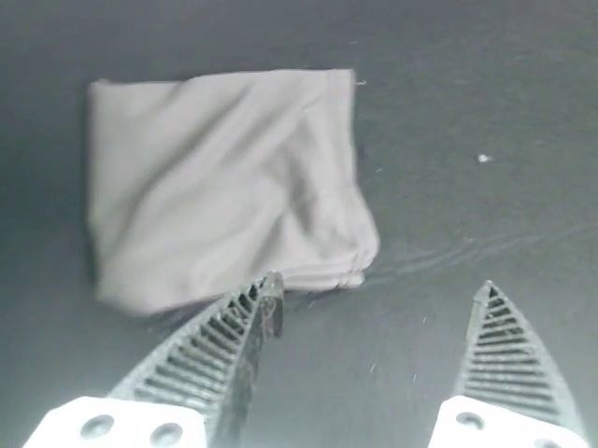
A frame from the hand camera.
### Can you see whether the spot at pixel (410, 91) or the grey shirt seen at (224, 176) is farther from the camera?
Farther: the spot at pixel (410, 91)

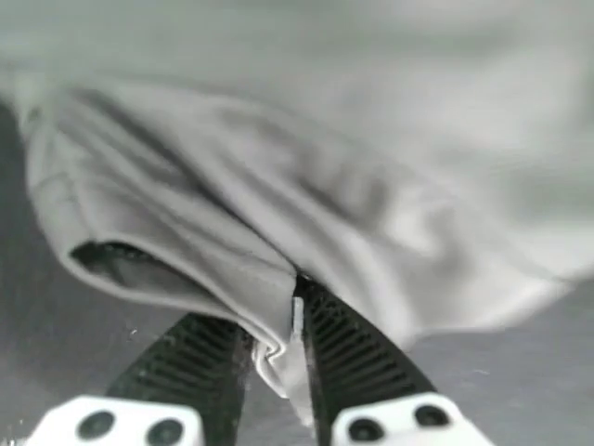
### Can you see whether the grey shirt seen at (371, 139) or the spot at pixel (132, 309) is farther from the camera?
Farther: the spot at pixel (132, 309)

